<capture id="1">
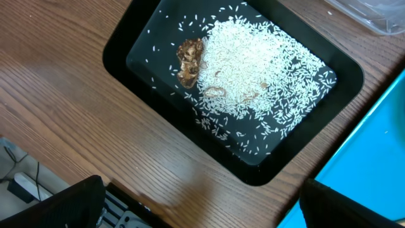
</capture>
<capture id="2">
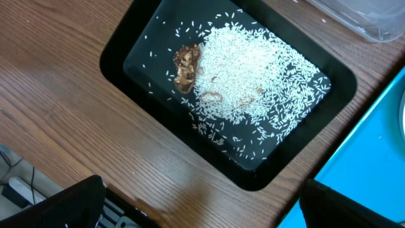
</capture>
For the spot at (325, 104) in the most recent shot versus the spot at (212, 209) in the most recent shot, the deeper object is the spot at (212, 209) in the most recent shot.
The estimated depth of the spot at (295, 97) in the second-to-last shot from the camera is 10 inches.
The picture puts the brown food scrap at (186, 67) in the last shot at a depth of 10 inches.
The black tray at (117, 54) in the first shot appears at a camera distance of 11 inches.
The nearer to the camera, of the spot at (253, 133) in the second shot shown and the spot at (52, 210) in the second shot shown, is the spot at (52, 210) in the second shot shown.
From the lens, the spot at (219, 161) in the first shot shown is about 10 inches away.
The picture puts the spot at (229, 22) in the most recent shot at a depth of 10 inches.
